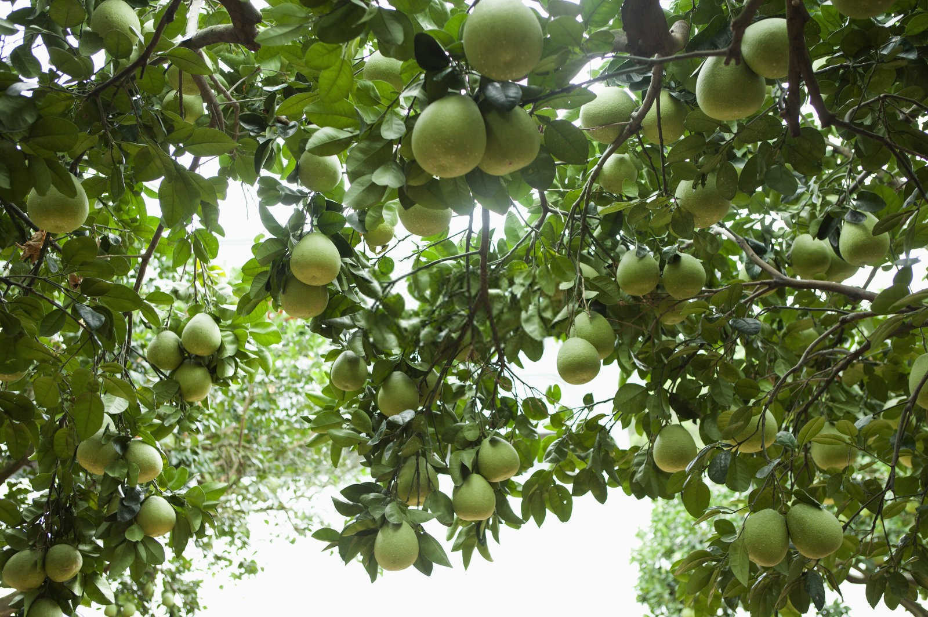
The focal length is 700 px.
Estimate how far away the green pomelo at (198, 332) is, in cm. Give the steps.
Endpoints: (201, 313), (201, 356)
Physical size ≈ 10.5 cm
Size in the image = 356 - 313 = 43 px
Depth = focal length · physical size / size in the image = 700 · 10.5 / 43 = 170.9 cm
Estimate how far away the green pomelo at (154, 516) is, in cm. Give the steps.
Endpoints: (154, 495), (154, 538)
Physical size ≈ 10.0 cm
Size in the image = 538 - 495 = 43 px
Depth = focal length · physical size / size in the image = 700 · 10.0 / 43 = 162.8 cm
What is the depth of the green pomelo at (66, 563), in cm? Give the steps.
Endpoints: (62, 543), (62, 582)
Physical size ≈ 9.0 cm
Size in the image = 582 - 543 = 39 px
Depth = focal length · physical size / size in the image = 700 · 9.0 / 39 = 161.5 cm
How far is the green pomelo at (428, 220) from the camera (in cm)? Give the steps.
Endpoints: (397, 212), (451, 220)
Physical size ≈ 8.8 cm
Size in the image = √((451 - 397)² + (220 - 212)²) = 55 px
Depth = focal length · physical size / size in the image = 700 · 8.8 / 55 = 112.0 cm
